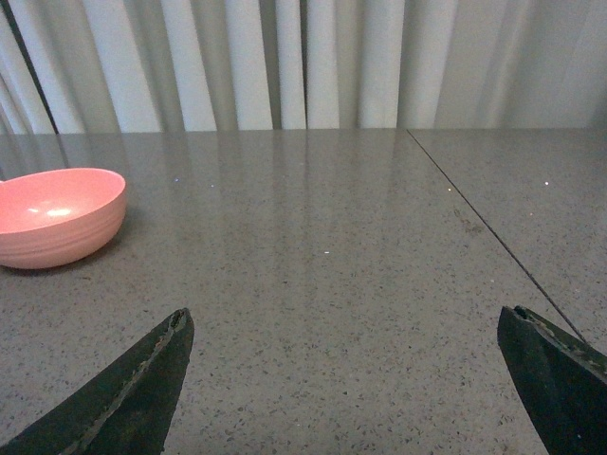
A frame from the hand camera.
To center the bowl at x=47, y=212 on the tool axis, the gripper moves 26.7 centimetres left and 10.2 centimetres down.
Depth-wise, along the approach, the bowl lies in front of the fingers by 25.9 centimetres.
